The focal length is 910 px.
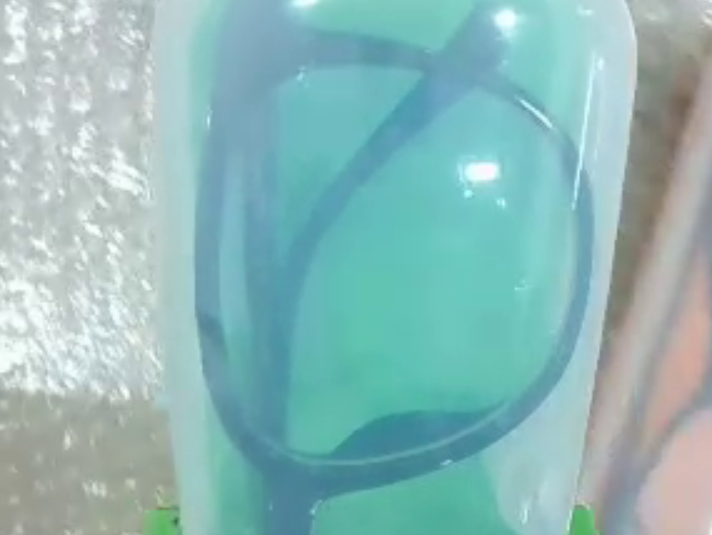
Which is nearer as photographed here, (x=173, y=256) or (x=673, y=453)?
(x=173, y=256)

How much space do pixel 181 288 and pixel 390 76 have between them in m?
0.036

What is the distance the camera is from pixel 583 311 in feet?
0.363

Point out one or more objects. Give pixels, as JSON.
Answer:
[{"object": "mint green glasses case", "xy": [388, 333]}]

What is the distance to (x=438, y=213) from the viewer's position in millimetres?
105

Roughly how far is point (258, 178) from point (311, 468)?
37 mm

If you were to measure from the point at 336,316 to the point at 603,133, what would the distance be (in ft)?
0.128

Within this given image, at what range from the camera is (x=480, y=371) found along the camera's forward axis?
110 mm

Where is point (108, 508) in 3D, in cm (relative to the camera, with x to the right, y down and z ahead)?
(-7.1, 6.7, 24.3)

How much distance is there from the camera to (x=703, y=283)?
0.665 feet

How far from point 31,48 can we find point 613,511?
18.6 cm

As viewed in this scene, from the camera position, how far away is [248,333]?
109mm

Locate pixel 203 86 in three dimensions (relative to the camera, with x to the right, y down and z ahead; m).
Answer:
(-0.018, -0.021, 0.103)

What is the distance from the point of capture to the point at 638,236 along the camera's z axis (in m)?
0.216

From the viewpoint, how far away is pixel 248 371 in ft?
0.363

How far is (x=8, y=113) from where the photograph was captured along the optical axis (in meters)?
0.206
